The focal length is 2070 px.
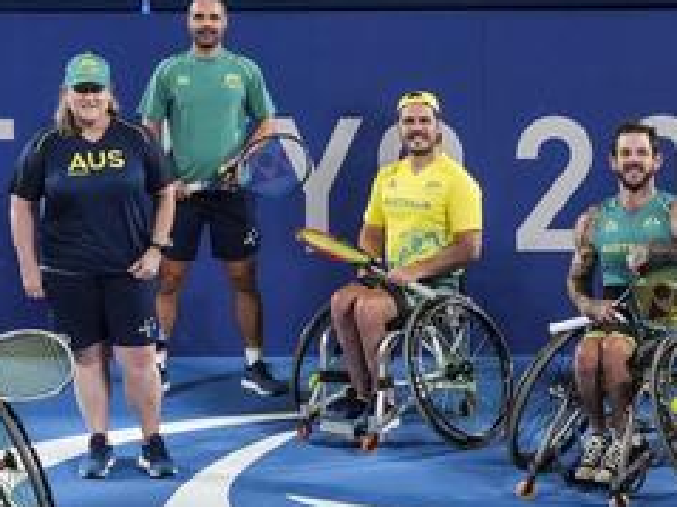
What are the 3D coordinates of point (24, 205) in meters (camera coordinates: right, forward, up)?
(-1.27, 8.48, 0.19)

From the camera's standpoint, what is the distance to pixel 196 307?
1151 cm

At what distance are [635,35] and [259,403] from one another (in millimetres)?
2966

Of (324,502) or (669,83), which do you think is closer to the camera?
(324,502)

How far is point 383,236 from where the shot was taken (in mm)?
9452

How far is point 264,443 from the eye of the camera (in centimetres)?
932

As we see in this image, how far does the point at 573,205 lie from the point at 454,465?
9.46 feet

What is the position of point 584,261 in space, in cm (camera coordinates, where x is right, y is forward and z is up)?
(100, 842, -3)

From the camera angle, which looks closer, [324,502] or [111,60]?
[324,502]

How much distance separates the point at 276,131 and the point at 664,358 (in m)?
3.34

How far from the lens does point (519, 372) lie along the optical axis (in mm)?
10814

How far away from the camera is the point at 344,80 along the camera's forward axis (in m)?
11.4

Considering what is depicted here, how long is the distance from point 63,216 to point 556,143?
12.3 ft

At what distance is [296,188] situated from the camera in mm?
10872

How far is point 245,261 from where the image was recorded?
34.3ft

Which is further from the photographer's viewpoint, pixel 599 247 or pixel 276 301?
pixel 276 301

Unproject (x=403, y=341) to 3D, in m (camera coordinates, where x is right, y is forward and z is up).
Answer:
(0.28, 8.89, -0.38)

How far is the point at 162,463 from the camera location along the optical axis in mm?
8585

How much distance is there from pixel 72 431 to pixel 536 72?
3.37 metres

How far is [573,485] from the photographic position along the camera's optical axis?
8.28 metres

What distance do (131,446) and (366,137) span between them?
110 inches
